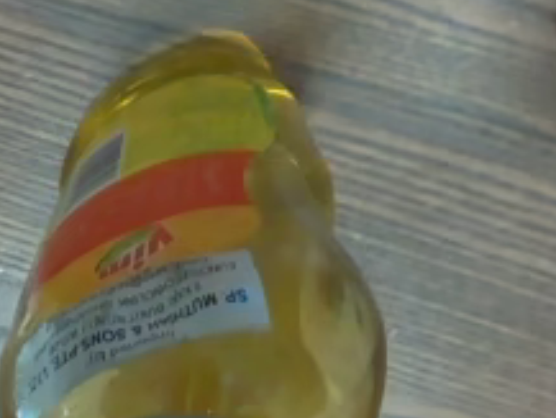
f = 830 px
(1) Please report the distance between the lens and the surface at (70, 91). In cm, please. Digits only.
Solution: 23.8
(2) In three-dimensional space, how far apart are the surface at (513, 175) and the surface at (70, 91) (cm)? Digits only.
Solution: 12.8
(3) Depth of the surface at (73, 98) from the viewer (cm)? Digits only.
Solution: 23.8
(4) What's the distance from my viewpoint to the surface at (439, 134) (cm)? Digits only.
Solution: 23.6
